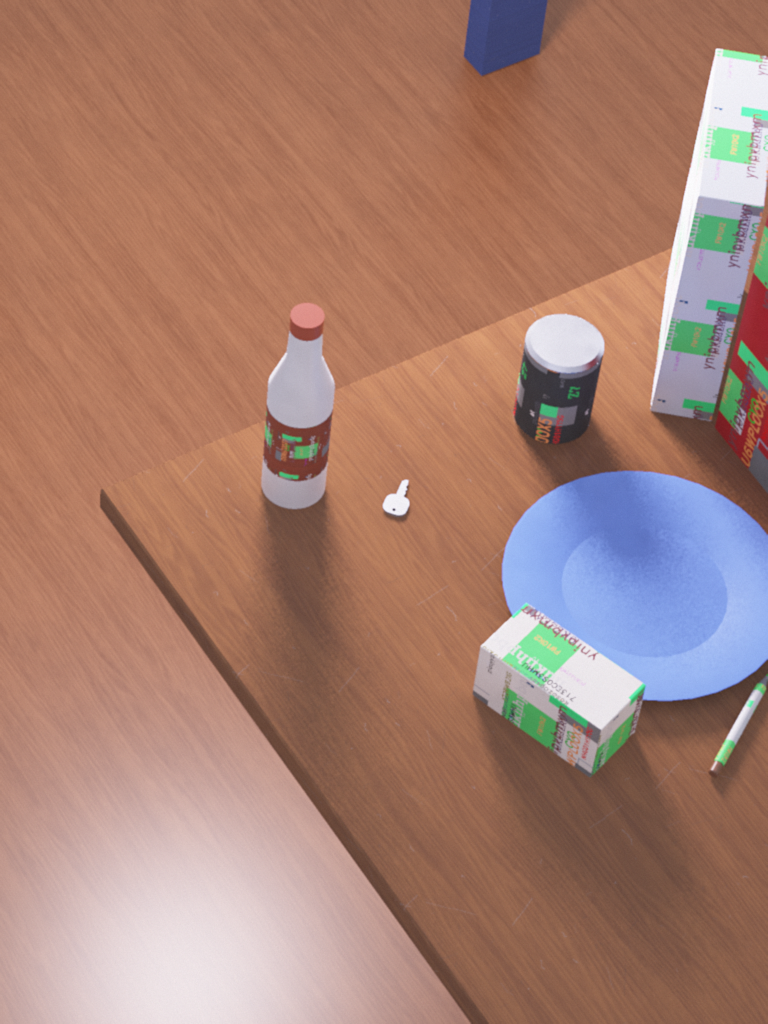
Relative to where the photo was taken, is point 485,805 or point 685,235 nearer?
point 485,805

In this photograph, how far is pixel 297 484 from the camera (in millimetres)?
2744

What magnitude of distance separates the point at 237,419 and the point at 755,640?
58.05 inches

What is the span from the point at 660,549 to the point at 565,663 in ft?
0.741

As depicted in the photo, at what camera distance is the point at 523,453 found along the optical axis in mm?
2836

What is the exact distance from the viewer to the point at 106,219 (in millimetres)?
4272

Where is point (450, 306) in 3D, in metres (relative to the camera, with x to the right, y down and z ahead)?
(0.094, -0.290, 4.216)

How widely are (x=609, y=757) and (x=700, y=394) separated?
1.368ft

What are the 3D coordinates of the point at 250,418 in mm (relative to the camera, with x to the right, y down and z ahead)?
(-181, -127, 4055)

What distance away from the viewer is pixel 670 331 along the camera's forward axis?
2795mm

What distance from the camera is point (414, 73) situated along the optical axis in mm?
4517

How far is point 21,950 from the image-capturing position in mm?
3505

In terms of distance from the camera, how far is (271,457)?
2731mm

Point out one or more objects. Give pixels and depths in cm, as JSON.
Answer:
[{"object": "bottle", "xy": [299, 416], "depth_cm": 267.1}, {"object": "key", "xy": [397, 502], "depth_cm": 278.1}]

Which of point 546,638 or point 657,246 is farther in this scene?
point 657,246

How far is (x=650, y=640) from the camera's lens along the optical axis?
8.862ft

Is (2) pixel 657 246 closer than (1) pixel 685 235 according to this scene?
No

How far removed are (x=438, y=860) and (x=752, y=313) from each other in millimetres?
594
